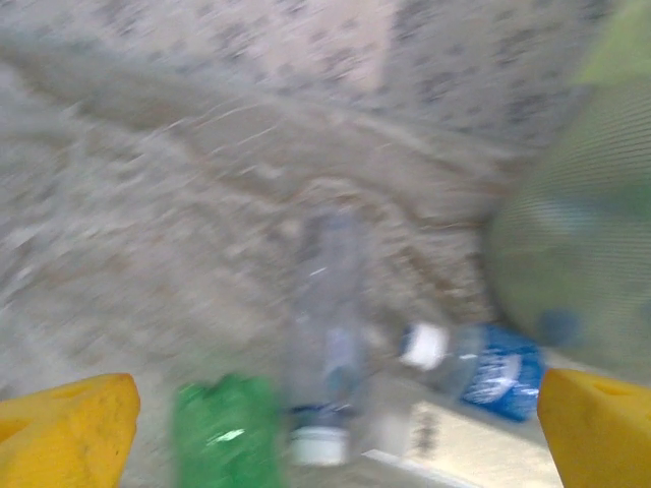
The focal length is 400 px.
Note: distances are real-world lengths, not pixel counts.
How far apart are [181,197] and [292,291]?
0.421 feet

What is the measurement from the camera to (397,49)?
424 millimetres

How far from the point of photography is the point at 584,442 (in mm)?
77

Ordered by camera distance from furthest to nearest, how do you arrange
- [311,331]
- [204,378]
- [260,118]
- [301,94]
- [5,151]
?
[301,94] → [260,118] → [5,151] → [311,331] → [204,378]

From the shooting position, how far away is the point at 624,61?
23.0 centimetres

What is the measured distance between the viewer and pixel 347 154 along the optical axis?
418mm

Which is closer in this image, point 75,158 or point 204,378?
point 204,378

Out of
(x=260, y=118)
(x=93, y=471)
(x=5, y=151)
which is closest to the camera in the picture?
(x=93, y=471)

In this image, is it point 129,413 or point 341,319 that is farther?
point 341,319

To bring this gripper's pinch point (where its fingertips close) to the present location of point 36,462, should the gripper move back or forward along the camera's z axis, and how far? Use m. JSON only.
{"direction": "back", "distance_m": 0.029}

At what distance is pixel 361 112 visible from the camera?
0.467m

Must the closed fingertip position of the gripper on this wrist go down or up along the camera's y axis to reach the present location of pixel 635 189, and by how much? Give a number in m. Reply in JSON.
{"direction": "up", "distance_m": 0.066}

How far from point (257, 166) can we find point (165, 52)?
0.606ft

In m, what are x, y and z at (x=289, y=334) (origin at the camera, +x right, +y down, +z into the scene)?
(-0.031, 0.068, 0.302)

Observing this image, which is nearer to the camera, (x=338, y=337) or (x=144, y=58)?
(x=338, y=337)

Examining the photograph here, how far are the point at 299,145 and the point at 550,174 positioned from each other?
0.761 feet

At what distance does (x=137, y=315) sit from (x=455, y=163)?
35.3 centimetres

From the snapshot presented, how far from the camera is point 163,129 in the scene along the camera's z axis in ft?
1.254

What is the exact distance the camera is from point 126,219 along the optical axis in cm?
32.4

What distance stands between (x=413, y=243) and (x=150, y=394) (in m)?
0.248

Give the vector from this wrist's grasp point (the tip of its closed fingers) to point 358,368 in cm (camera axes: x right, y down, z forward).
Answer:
(1.9, 5.5, 19.5)

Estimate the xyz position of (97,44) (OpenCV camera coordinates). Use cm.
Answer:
(-25.4, -21.8, 43.0)

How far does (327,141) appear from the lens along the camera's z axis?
422 mm

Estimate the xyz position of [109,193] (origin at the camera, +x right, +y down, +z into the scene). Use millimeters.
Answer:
(-186, -43, 333)

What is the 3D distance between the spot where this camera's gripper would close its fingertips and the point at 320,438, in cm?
15.7

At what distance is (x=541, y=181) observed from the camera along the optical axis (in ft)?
1.015

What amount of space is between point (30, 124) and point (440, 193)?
39.3cm
